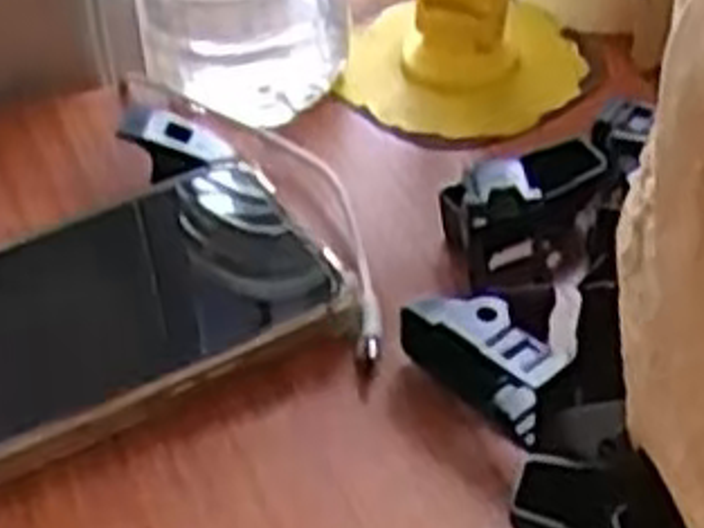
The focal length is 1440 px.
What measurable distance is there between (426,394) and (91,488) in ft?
0.304

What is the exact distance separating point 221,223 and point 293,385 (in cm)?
13.4

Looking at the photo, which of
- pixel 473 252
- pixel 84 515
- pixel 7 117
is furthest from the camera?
pixel 7 117

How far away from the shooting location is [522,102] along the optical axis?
1.645 feet

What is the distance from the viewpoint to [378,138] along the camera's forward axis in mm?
495

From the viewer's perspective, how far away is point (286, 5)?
0.460 metres

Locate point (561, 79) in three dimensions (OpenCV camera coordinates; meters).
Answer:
(0.077, -0.067, 0.522)

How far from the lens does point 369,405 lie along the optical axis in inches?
15.44

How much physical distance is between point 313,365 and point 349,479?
0.141 ft

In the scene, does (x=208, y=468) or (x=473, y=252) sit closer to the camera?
(x=208, y=468)

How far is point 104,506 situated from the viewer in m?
0.366

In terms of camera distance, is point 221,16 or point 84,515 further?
point 221,16

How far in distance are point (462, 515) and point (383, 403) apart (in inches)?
1.68

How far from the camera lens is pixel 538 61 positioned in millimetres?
523

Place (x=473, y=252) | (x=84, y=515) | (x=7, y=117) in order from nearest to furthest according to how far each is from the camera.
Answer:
(x=84, y=515) → (x=473, y=252) → (x=7, y=117)

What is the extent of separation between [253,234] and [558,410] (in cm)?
19.0

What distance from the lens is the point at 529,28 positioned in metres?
0.525

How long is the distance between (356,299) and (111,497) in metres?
0.089

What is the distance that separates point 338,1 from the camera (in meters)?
0.494

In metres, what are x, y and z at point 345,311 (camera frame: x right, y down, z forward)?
(-0.002, 0.013, 0.407)

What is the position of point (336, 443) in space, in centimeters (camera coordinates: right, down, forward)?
(-0.4, 4.7, 38.1)

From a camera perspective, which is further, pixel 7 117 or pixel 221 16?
pixel 7 117

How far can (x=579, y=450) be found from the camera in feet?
1.177
